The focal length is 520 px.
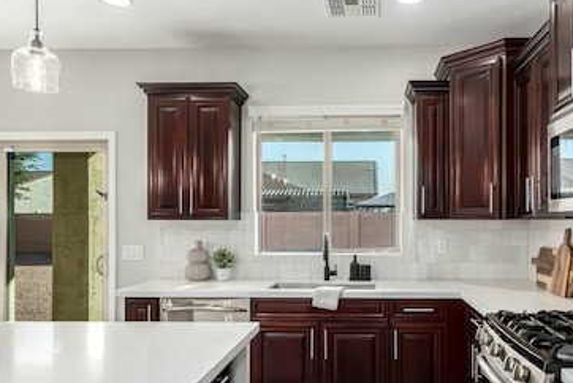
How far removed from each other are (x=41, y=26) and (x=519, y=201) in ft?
11.5

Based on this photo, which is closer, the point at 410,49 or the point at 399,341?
the point at 399,341

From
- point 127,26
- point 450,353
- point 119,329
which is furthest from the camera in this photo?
point 127,26

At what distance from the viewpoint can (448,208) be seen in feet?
11.7

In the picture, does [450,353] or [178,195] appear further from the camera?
[178,195]

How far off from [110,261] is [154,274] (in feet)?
1.19

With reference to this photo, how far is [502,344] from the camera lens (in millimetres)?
1893

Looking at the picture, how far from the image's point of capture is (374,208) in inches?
161

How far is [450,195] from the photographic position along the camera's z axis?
11.6 feet

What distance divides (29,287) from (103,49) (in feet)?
6.59

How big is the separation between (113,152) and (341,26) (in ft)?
6.78

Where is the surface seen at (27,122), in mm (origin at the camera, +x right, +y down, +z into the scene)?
(-2031, -533, 4539)

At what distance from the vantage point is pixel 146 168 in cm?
432

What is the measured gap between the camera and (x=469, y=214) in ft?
11.2

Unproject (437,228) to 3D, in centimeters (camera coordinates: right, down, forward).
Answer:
(120, 29, 392)

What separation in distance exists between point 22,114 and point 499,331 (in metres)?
4.07

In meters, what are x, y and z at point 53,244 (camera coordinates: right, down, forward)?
(-1.87, 0.45, 4.51)

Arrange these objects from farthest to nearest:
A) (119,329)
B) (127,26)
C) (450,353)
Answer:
(127,26) > (450,353) > (119,329)

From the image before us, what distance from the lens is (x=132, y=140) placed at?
14.4ft

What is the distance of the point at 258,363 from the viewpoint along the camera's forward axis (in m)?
3.45

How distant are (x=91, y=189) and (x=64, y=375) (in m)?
3.15

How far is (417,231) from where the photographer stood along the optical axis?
3.96 metres

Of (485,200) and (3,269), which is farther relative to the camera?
(3,269)
